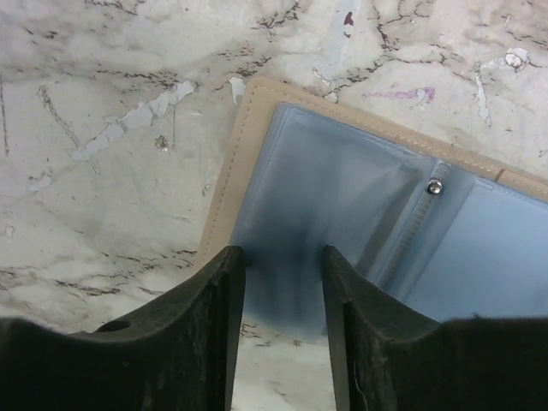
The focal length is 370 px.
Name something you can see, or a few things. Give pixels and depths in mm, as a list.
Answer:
- open card holder [487,248]: 151 mm

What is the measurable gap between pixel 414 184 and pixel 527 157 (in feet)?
0.14

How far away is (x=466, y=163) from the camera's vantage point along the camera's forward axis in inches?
5.54

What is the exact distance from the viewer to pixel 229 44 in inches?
5.37

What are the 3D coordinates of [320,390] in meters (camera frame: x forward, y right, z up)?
(0.186, 0.024, -0.093)

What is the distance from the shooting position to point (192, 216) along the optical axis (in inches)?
6.33

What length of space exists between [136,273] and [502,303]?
166 mm

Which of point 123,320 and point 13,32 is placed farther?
point 13,32

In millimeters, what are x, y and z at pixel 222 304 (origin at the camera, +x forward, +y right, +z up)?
(103, -14, -27)

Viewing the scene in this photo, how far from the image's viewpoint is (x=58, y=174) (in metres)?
0.16

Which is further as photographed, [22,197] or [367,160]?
[22,197]

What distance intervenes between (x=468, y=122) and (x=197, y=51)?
0.344 feet

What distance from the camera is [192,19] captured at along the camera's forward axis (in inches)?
5.31

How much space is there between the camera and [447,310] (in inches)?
6.39

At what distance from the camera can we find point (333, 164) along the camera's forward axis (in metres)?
0.15

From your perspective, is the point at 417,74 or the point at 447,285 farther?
the point at 447,285

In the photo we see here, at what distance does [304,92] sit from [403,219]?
6.5 cm

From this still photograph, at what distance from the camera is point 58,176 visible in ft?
0.53
